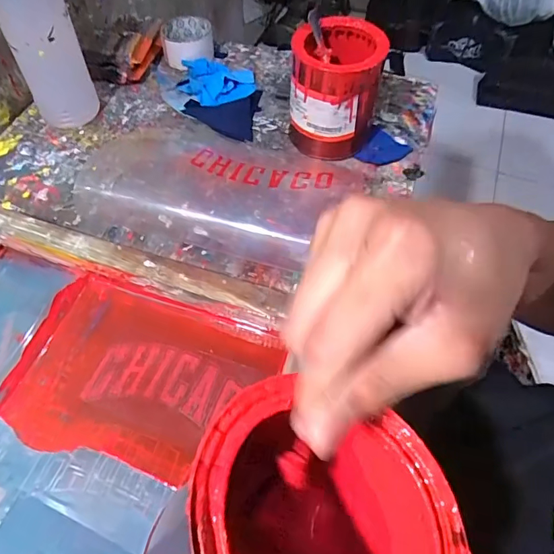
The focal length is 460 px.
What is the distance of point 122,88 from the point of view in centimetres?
66.5

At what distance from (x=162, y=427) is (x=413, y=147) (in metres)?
0.46

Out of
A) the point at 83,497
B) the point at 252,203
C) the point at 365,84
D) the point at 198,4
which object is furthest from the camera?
the point at 198,4

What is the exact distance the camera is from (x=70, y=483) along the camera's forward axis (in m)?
0.40

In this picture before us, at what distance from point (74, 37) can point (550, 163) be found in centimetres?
147.9

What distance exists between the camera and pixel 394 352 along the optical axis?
173 millimetres

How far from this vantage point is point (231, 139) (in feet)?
2.02

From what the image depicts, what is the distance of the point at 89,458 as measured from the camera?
1.325ft

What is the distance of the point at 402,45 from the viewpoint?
1716 mm

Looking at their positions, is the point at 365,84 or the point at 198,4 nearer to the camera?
the point at 365,84

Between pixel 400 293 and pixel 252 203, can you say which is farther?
pixel 252 203

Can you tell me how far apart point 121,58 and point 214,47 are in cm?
15.6

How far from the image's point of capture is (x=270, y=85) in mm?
675

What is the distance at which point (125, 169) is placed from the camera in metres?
0.57

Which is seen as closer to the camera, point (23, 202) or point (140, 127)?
point (23, 202)

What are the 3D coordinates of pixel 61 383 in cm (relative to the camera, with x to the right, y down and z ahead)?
(-20.4, 9.9, 43.3)

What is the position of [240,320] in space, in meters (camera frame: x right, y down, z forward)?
(-0.037, 0.042, 0.459)

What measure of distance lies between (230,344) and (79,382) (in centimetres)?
14.7

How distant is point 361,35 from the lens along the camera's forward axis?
530mm

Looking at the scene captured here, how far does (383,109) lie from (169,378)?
0.47m

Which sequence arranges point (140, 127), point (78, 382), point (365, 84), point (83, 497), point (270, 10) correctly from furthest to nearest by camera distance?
1. point (270, 10)
2. point (140, 127)
3. point (365, 84)
4. point (78, 382)
5. point (83, 497)

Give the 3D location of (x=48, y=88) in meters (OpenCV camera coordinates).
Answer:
(-0.301, -0.248, 0.559)

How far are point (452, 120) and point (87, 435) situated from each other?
147.9cm
